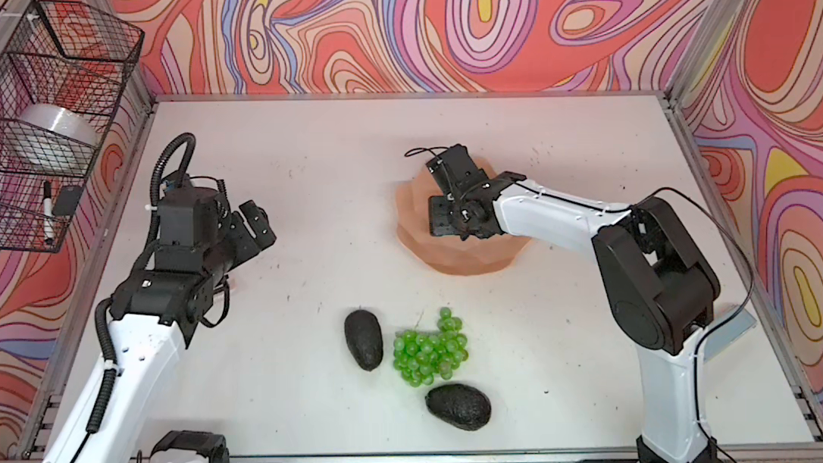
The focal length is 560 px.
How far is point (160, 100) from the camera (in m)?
1.259
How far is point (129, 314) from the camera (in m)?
0.528
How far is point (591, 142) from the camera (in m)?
1.162
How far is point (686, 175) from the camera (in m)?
1.110
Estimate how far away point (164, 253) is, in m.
0.598
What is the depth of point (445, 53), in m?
1.202
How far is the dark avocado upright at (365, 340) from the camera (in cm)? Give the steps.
Edges: (357, 308), (373, 372)
Real size ≈ 9.6 cm
Size in the image = √((373 - 357)² + (372 - 308)²) = 66 px
Distance = focal length × real size / size in the image = 560 × 9.6 / 66 = 81.5 cm
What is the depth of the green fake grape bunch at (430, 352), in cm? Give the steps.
Edges: (398, 370), (462, 334)
Real size ≈ 11.4 cm
Size in the image = √((462 - 398)² + (370 - 334)²) = 73 px
Distance = focal length × real size / size in the image = 560 × 11.4 / 73 = 87.5 cm
